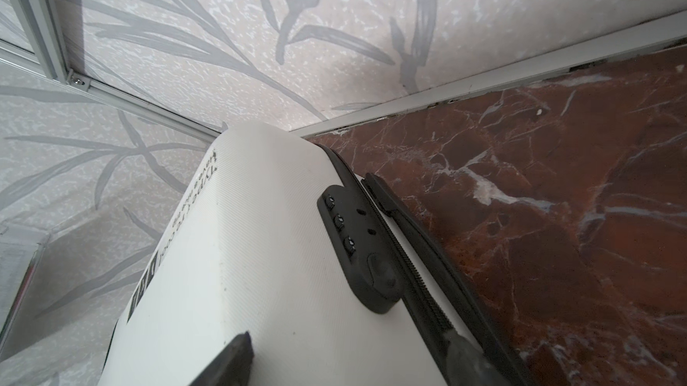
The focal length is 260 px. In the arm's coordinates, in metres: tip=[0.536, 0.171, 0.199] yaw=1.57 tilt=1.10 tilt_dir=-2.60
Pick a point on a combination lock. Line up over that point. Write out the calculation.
Combination lock: at (354, 245)
Spot straight below the gripper: (430, 337)
Gap right in the picture ≈ -0.021 m
Gap up in the picture ≈ 0.043 m
Picture right, in the arm's axes = (cos(yaw), sin(yaw)) = (cos(1.57), sin(1.57)) = (0.001, 1.000)
Picture up, in the arm's axes = (-sin(yaw), cos(yaw)) = (-1.000, 0.001)
Move = gap right · picture right + gap up · picture up = -0.021 · (0.001, 1.000) + 0.043 · (-1.000, 0.001) = (-0.043, -0.021) m
Target = tip + move = (0.536, 0.171) + (-0.043, -0.021) = (0.493, 0.150) m
Distance to move = √((-0.043)² + (-0.021)²) = 0.048 m
Already lined up (within 0.02 m)? 0.048 ≥ 0.02, so no
